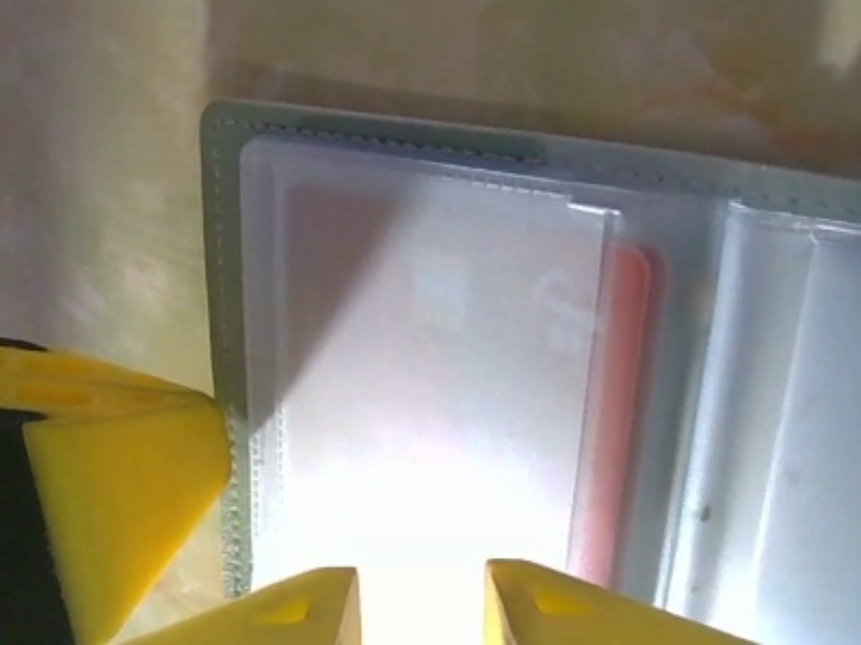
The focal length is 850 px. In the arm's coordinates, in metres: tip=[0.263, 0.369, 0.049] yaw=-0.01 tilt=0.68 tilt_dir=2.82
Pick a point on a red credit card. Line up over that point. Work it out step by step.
Red credit card: at (615, 403)
Going straight down, the gripper lands at: (541, 505)
Gap right in the image ≈ 0.011 m
Gap up in the image ≈ 0.017 m
Image right, in the arm's axes = (cos(yaw), sin(yaw)) = (cos(-0.01), sin(-0.01)) = (1.000, -0.010)
Image up, in the arm's axes = (-sin(yaw), cos(yaw)) = (0.010, 1.000)
Move = gap right × image right + gap up × image up = 0.011 × (1.000, -0.010) + 0.017 × (0.010, 1.000) = (0.011, 0.017) m
Target = tip + move = (0.263, 0.369) + (0.011, 0.017) = (0.274, 0.386) m
Distance to move = √(0.011² + 0.017²) = 0.02025 m
Lined up before the move (within 0.02 m)? 0.02025 ≥ 0.02, so no
